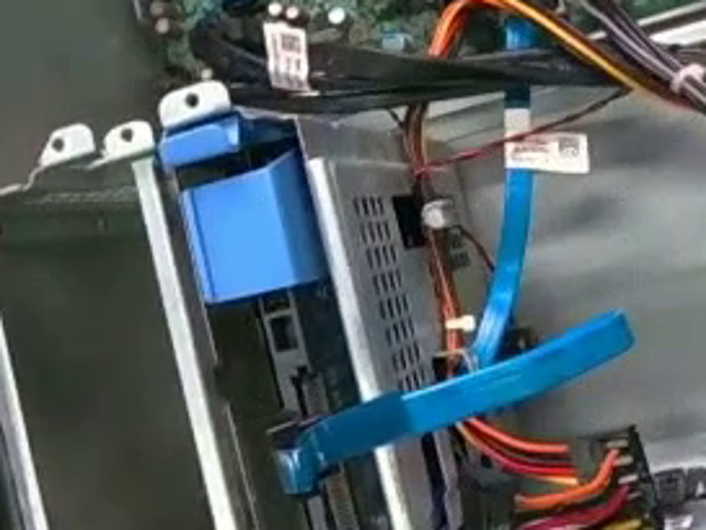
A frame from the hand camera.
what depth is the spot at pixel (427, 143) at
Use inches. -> 13.0 in
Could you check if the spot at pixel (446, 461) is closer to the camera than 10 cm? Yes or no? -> no
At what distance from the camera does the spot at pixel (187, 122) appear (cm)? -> 23.1 cm
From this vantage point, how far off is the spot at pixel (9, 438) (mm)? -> 239 mm
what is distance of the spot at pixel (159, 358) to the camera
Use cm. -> 33.8 cm
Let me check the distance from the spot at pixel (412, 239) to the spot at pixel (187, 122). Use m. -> 0.082 m
